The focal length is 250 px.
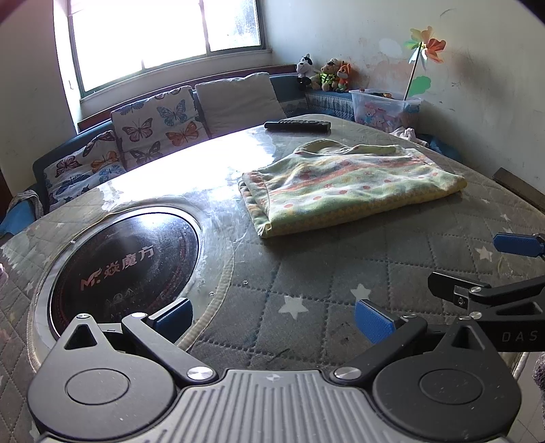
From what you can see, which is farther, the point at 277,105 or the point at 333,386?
the point at 277,105

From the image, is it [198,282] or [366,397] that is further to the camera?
[198,282]

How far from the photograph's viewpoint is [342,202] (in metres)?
0.265

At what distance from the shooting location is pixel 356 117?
1499 mm

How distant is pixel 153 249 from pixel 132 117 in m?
1.589

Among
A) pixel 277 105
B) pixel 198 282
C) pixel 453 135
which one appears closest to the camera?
pixel 198 282

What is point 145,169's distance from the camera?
50.0 cm

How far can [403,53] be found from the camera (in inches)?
45.92

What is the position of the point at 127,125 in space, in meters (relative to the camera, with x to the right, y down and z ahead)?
(-0.992, -0.774, 1.369)

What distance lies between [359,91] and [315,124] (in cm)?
119.8

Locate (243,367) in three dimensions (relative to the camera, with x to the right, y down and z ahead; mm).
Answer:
(-23, 92, 166)

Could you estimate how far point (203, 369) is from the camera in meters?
0.064

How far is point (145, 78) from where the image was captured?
71.48 inches

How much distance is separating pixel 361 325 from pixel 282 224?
144mm

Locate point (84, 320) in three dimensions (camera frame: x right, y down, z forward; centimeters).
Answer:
(-7.8, 3.3, 7.8)

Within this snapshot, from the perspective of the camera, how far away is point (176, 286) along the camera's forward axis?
23.8cm

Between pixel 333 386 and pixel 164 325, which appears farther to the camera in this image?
pixel 164 325

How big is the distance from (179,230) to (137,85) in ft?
7.876

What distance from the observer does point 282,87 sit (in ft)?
5.984

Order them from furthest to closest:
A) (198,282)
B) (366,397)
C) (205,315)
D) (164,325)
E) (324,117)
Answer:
(324,117)
(198,282)
(205,315)
(164,325)
(366,397)

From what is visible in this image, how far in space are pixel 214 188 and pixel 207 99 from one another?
1.565 m

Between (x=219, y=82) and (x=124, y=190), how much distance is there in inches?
60.21

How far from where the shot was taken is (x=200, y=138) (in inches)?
63.69
